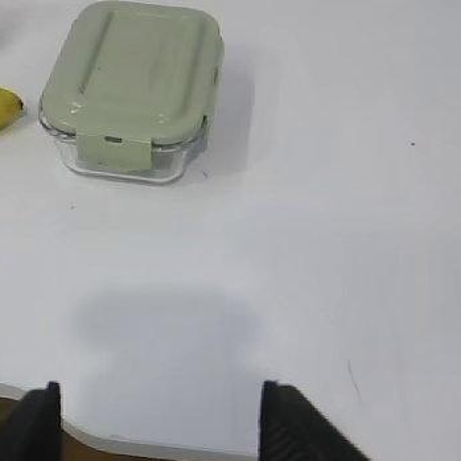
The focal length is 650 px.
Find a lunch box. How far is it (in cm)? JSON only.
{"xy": [134, 87], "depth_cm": 38.9}
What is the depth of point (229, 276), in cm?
38.8
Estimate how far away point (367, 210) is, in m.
0.422
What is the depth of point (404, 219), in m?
0.418
